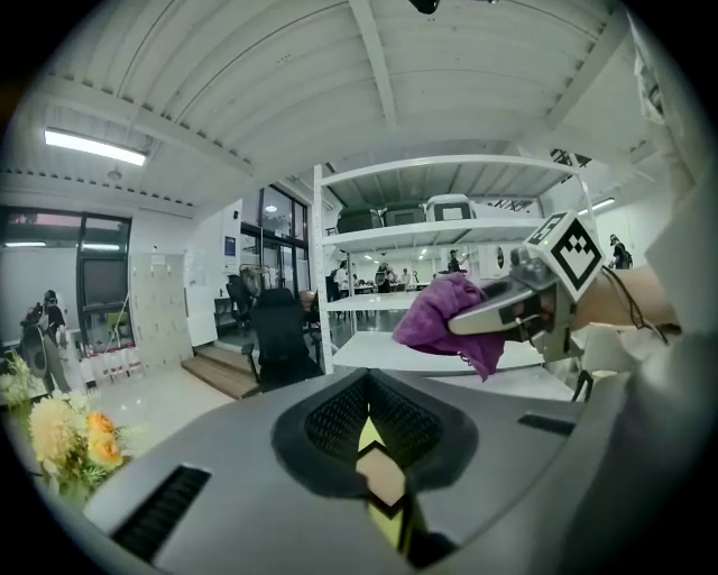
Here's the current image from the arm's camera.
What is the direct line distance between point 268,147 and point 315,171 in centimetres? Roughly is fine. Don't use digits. One hundred thirty-two centimetres.
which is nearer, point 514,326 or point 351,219 Point 514,326.
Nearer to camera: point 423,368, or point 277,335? Point 423,368.
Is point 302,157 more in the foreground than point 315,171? No.
